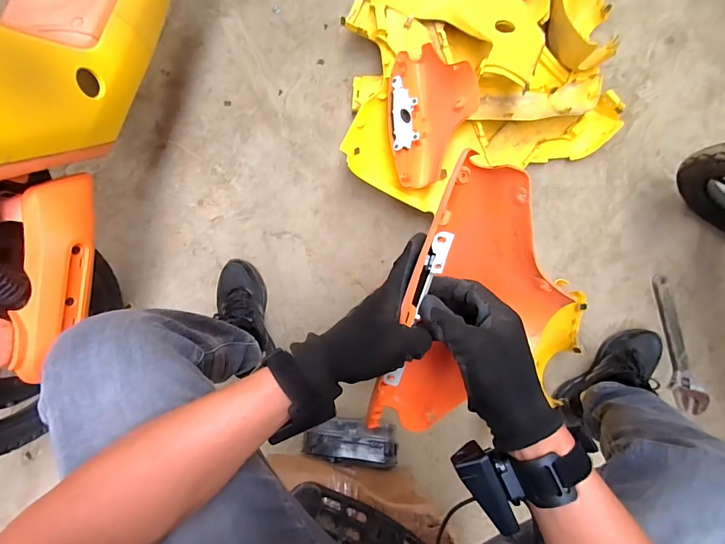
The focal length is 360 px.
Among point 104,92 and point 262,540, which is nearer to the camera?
point 262,540

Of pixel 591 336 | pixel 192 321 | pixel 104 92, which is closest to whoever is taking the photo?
pixel 192 321

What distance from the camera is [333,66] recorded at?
905mm

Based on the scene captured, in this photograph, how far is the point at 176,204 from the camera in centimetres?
84.0

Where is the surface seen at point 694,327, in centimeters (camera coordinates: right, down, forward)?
(75.3, 12.5, 82.4)

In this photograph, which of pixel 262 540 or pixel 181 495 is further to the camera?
pixel 262 540

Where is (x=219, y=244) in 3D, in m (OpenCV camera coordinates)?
(-0.326, -0.063, 0.830)

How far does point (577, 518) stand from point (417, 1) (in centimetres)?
96.8

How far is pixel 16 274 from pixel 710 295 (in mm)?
1332

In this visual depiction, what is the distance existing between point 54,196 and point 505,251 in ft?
2.077

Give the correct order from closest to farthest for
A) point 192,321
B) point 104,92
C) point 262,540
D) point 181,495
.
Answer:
point 181,495 < point 262,540 < point 192,321 < point 104,92

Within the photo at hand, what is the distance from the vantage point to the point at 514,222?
0.358 m

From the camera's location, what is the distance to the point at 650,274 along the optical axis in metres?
0.853

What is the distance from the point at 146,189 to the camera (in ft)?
2.733

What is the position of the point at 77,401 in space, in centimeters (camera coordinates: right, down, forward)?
(-22.6, 10.2, 28.7)

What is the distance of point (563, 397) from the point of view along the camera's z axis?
2.485 feet

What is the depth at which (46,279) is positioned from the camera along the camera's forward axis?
528 mm

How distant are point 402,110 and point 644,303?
0.703 metres

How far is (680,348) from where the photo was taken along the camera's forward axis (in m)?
0.810

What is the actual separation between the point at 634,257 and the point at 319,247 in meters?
0.736

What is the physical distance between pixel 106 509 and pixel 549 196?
3.137 ft

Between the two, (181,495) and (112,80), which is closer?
(181,495)

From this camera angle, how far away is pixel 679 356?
80.6 cm
